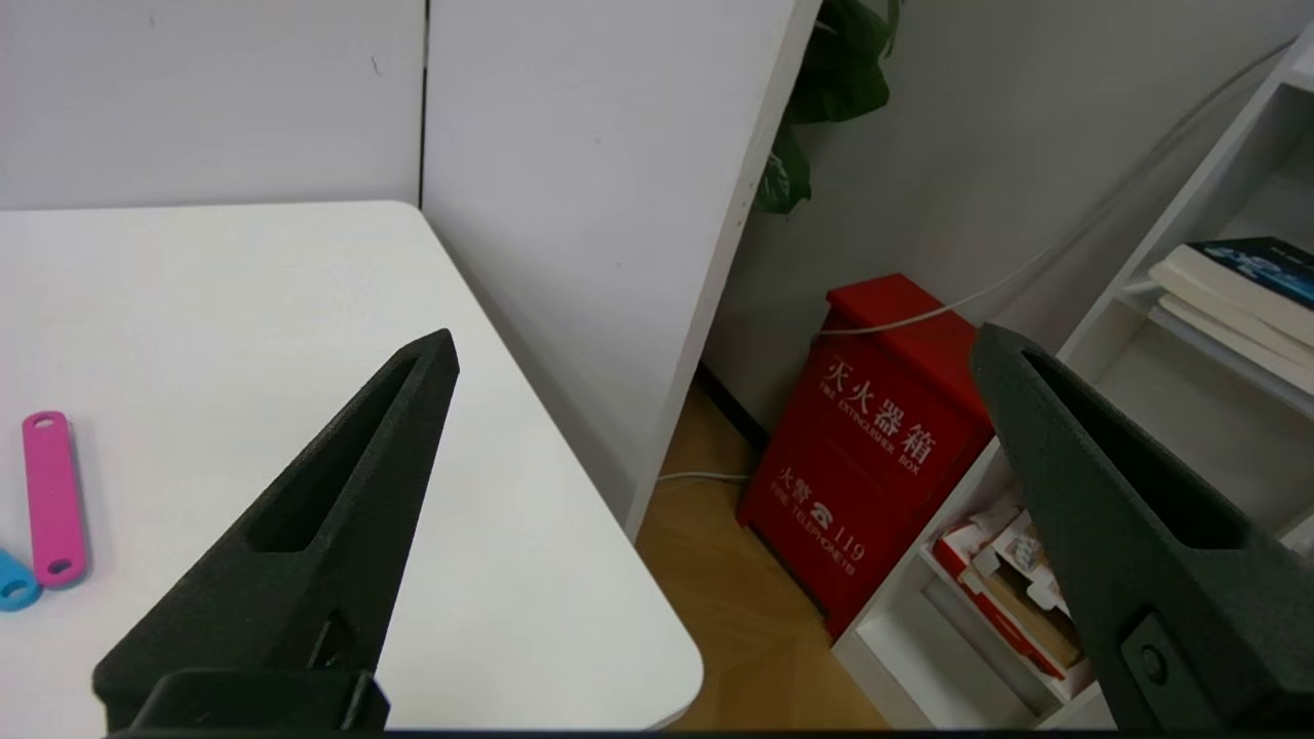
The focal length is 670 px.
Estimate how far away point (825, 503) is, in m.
1.210
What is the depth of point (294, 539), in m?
0.084
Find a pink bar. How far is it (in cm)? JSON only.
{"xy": [47, 444], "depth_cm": 38.9}
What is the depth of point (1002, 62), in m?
0.973
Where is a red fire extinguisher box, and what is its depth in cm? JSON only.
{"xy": [883, 432], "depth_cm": 107.4}
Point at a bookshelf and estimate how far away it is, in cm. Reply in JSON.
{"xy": [937, 670], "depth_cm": 115.0}
